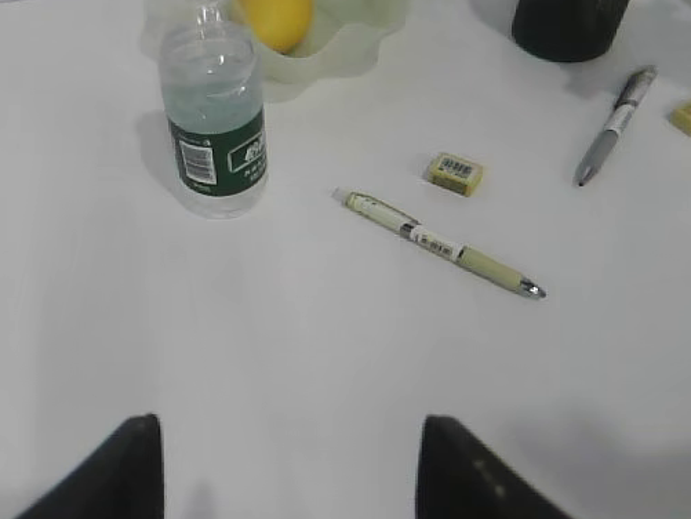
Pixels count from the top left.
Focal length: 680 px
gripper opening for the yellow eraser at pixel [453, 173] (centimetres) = 3
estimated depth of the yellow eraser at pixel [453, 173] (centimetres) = 46
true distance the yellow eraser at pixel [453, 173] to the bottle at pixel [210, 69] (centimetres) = 18
